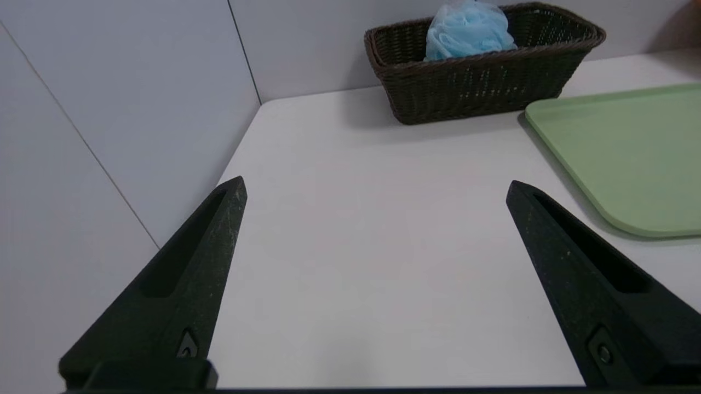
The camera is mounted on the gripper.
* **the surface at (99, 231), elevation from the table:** 7.8 cm
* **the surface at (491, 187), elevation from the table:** 0.0 cm
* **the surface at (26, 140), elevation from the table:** 16.9 cm
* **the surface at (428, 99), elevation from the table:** 4.3 cm
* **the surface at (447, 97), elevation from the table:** 4.4 cm
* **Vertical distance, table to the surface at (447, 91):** 5.3 cm
